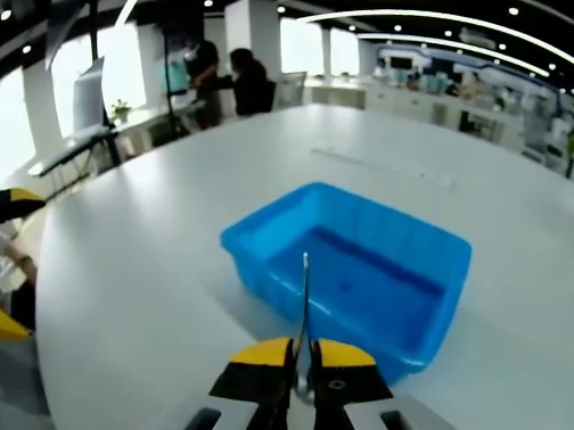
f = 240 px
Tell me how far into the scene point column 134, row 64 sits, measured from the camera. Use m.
Depth: 2.262 m.
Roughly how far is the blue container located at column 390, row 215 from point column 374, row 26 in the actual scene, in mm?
approx 5367 mm
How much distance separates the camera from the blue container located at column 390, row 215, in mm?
Somewhere near 203 mm.
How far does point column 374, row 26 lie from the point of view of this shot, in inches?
It's 140.2 in away.
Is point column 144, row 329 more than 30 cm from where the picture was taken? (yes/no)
no
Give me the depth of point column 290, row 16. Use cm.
About 319.5 cm.
